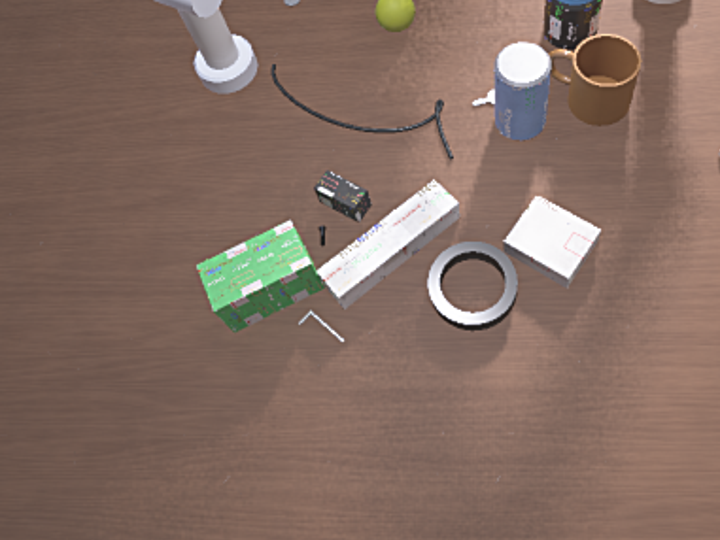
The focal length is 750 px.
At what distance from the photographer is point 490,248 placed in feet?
2.883

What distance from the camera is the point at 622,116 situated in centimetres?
93.8

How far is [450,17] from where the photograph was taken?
3.454ft

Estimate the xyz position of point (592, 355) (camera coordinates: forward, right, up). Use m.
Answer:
(0.835, 0.257, -0.094)

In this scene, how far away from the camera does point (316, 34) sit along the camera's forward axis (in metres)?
1.080

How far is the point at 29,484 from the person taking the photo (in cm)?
88.6

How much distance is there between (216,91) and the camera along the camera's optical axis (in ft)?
3.471

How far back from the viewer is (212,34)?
38.35 inches

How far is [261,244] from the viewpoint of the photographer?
87.1cm

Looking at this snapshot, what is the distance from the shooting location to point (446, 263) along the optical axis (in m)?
0.882
